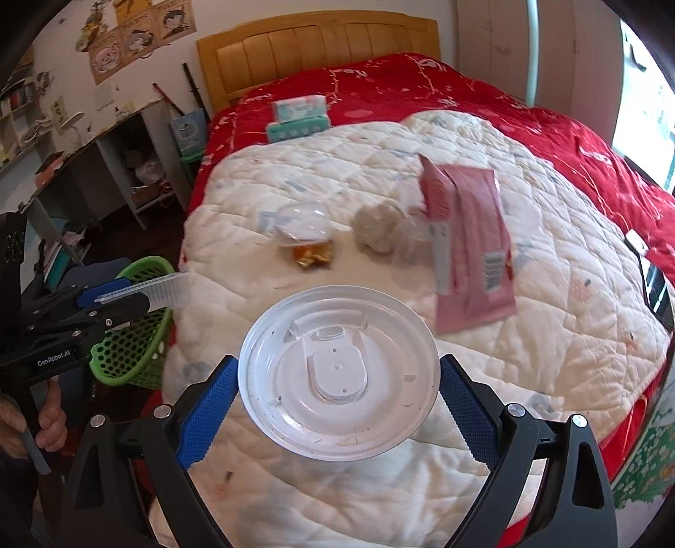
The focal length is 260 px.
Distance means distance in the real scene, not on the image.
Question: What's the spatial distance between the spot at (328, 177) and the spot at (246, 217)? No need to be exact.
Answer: 15 cm

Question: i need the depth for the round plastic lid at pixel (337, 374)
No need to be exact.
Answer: 11 cm

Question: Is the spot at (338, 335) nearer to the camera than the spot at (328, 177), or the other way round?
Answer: the spot at (338, 335)

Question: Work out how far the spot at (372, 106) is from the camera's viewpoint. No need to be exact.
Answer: 73 cm

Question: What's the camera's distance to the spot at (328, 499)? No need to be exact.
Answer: 11 cm

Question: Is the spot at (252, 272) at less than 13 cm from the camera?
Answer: no

